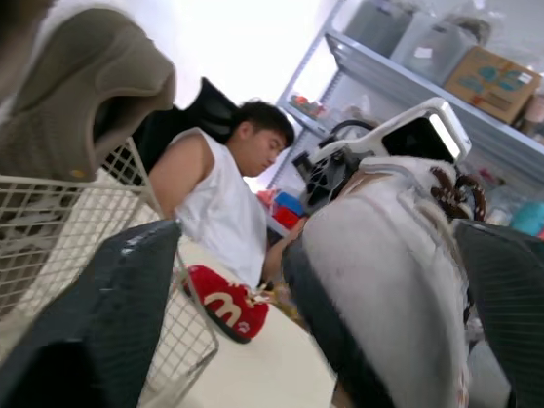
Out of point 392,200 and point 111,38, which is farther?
point 111,38

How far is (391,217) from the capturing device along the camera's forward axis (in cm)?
10.4

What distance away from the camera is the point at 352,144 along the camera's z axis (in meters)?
0.247

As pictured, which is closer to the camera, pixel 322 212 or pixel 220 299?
pixel 322 212

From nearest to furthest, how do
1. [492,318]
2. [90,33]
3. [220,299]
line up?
1. [492,318]
2. [90,33]
3. [220,299]

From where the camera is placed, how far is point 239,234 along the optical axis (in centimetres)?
117.1

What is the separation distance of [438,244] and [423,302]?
0.024 meters

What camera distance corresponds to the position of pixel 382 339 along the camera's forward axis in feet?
0.265

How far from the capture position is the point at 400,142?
0.861 ft

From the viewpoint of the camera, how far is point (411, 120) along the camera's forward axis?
24.8 cm

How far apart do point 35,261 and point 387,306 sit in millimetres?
301

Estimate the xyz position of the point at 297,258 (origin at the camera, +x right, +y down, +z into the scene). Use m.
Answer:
(0.006, 0.013, 0.091)

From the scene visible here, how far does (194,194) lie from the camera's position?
42.70 inches

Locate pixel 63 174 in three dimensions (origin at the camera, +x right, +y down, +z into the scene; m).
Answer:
(-0.135, -0.019, 0.251)

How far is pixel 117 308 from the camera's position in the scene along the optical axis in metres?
0.066

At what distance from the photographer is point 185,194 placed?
106.6 cm

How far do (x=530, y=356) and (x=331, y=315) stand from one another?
0.038 meters

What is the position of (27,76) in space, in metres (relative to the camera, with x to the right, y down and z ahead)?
(-0.151, -0.079, 0.239)

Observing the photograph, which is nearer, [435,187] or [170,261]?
[170,261]

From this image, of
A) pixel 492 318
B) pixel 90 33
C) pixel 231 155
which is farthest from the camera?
pixel 231 155

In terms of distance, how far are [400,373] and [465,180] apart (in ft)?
0.392

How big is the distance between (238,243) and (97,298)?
1099mm

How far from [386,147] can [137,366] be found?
224 mm
